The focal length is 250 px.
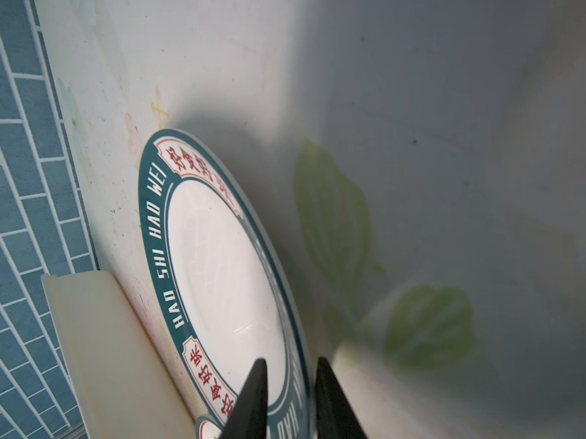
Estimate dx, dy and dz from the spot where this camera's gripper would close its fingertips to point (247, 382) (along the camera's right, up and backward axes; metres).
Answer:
(-0.011, 0.004, 0.014)

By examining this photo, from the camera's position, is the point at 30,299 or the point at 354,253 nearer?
the point at 354,253

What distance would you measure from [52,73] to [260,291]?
499 millimetres

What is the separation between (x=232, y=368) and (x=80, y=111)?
36.1cm

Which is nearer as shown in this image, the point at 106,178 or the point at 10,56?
the point at 106,178

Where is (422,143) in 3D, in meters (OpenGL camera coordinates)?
(0.033, 0.018, -0.065)

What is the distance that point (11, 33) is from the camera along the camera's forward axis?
0.35 meters

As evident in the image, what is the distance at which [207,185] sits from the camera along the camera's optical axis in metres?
0.12

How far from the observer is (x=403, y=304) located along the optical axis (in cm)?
7.8

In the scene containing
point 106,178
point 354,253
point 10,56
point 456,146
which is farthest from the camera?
point 10,56

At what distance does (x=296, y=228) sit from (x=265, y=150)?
0.03m

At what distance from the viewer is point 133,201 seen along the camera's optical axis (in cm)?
25.2

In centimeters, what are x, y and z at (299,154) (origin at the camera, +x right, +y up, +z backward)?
(0.2, 2.2, -9.2)

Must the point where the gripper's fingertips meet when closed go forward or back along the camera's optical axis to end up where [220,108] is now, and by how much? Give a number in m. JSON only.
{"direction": "forward", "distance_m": 0.026}

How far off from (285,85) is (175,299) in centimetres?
16.5

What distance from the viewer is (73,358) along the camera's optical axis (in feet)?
0.96

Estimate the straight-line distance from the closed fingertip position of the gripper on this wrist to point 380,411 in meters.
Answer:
0.04

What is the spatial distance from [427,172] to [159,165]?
134 mm

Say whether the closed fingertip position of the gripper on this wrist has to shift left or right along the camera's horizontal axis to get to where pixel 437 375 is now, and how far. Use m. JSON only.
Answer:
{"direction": "right", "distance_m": 0.048}

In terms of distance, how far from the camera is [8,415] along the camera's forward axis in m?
0.59

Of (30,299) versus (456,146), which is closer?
(456,146)

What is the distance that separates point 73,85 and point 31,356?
65.4 cm

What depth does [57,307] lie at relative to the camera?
342 millimetres

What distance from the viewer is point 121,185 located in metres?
0.27

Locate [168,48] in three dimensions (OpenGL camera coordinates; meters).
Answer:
(-0.069, 0.088, -0.137)

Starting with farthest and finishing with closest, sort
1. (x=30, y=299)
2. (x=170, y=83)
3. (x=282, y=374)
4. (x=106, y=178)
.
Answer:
(x=30, y=299)
(x=106, y=178)
(x=170, y=83)
(x=282, y=374)

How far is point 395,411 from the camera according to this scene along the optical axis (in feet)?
0.29
